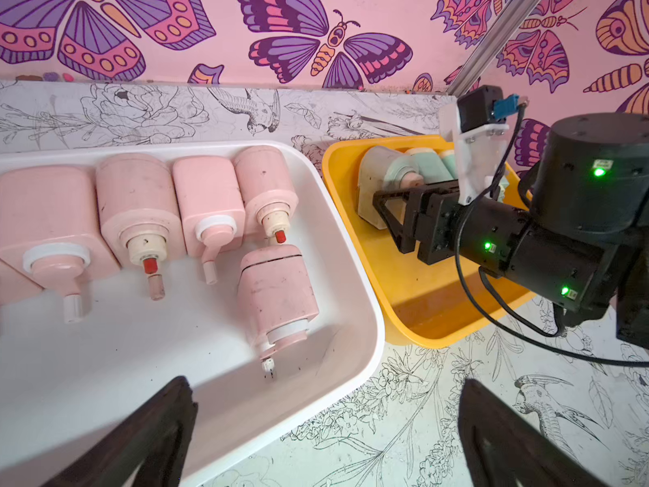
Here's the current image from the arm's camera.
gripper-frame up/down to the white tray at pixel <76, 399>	Down 11.0 cm.
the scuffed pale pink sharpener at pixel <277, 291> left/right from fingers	Left 3.9 cm.
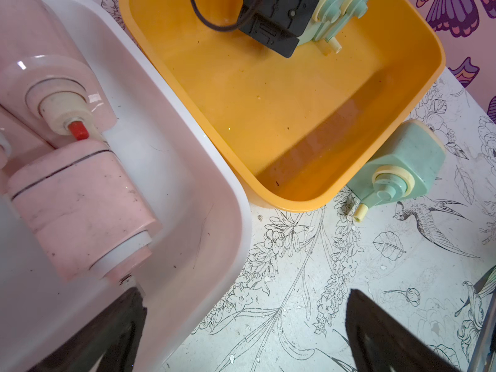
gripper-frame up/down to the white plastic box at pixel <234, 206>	Up 0.3 cm.
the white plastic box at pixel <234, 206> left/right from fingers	Left 0.8 cm.
